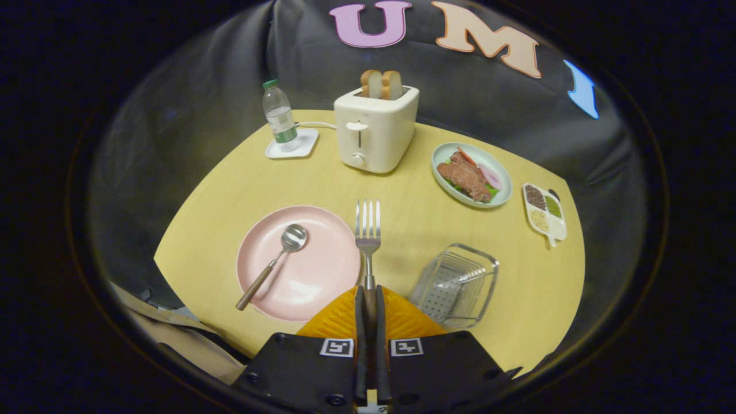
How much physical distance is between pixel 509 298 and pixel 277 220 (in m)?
0.449

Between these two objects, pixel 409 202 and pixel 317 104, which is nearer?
pixel 409 202

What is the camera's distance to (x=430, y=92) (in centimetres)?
47.9

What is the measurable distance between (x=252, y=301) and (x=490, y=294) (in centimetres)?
32.5

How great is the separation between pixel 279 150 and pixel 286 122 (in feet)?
0.361

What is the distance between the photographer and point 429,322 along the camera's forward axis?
8.6 centimetres

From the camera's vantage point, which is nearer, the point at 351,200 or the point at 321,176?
the point at 351,200

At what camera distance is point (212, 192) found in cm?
38.2

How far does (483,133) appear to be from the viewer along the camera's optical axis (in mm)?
526

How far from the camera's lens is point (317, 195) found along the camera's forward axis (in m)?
0.367

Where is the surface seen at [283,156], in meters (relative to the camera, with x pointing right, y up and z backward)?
(-0.230, 0.172, -0.428)

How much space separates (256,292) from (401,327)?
26.8 centimetres

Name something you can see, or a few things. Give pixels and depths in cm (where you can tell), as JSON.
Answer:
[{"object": "toaster", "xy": [377, 129], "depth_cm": 28.7}, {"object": "wire holder", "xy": [456, 284]}, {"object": "pink plate", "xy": [314, 284], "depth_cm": 26.4}, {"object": "table", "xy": [414, 190], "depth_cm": 37.3}, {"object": "spoon", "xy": [275, 263], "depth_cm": 26.1}, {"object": "fork", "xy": [368, 238]}]

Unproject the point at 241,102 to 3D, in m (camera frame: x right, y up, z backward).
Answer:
(-0.566, 0.557, -0.515)

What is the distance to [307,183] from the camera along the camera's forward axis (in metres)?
0.385

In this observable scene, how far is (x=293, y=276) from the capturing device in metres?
0.270

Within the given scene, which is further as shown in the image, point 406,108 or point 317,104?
point 317,104

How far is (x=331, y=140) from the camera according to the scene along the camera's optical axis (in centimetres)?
47.0
